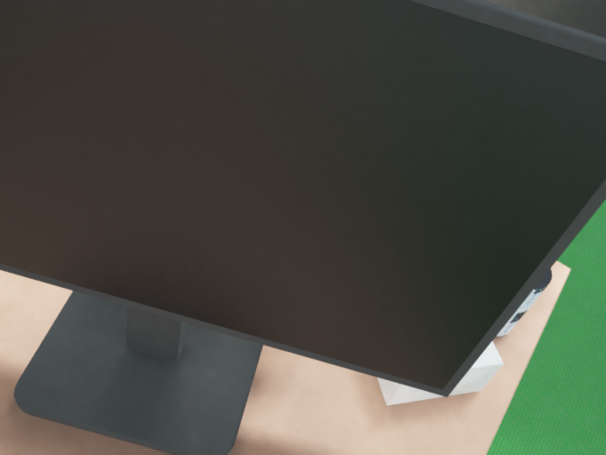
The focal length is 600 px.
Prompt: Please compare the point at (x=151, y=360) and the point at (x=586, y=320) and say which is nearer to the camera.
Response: The point at (x=151, y=360)

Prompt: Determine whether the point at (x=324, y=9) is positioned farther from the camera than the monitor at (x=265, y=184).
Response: No

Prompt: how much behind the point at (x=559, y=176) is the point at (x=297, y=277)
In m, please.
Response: 0.117 meters

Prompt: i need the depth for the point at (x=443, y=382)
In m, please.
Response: 0.549 meters

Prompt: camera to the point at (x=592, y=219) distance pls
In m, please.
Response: 2.482 meters

